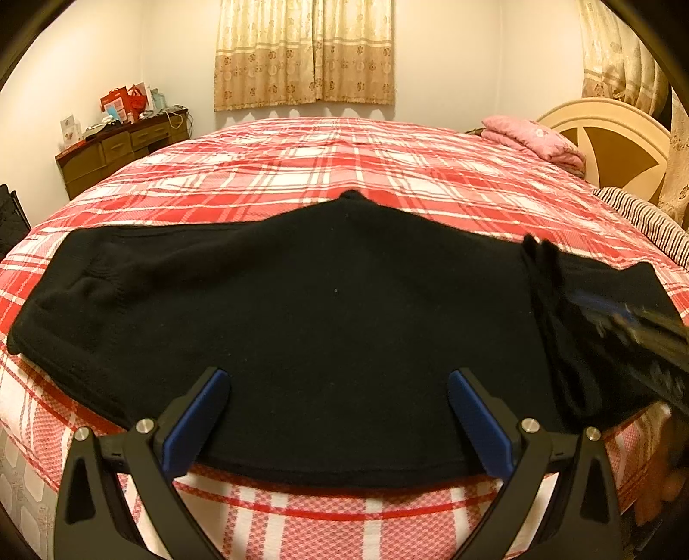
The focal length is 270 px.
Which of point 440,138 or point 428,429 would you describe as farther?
point 440,138

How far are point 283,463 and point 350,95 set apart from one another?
2.309m

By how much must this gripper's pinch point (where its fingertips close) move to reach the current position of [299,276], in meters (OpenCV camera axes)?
(-0.020, -0.044, 0.012)

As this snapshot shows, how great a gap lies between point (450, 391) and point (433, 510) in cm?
5.3

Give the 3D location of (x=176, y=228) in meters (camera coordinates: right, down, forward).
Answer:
(-0.129, -0.053, 0.181)

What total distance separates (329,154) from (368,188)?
16.8 cm

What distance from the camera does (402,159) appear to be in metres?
0.392

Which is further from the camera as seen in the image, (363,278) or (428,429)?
(363,278)

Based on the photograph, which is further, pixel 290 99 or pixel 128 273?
pixel 290 99

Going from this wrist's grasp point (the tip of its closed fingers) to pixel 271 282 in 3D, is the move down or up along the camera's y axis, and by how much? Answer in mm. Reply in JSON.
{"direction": "up", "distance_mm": 41}

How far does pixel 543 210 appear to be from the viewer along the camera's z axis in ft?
0.913

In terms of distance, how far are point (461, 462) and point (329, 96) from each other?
231.3cm

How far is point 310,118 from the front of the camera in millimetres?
1060

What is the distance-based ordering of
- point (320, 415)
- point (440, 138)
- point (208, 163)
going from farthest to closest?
point (440, 138) → point (208, 163) → point (320, 415)

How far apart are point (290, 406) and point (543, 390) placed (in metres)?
0.124

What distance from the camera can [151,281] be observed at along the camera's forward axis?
129 millimetres

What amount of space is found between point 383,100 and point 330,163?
1.978 m

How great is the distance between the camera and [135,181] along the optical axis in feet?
1.006

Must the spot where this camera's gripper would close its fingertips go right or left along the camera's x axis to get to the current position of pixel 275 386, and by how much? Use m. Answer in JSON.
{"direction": "left", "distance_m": 0.025}

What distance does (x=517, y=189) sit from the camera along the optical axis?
337 millimetres

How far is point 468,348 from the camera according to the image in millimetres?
115

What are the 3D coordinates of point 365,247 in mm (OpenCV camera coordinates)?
(18, -28, 158)

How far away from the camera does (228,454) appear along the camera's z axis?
0.083 m

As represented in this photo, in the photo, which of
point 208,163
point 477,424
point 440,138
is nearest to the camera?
point 477,424

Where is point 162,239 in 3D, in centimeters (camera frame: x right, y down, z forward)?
(-13.6, -4.2, 17.2)

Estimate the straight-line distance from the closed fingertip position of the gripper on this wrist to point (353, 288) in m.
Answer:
0.039

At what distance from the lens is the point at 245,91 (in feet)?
5.379
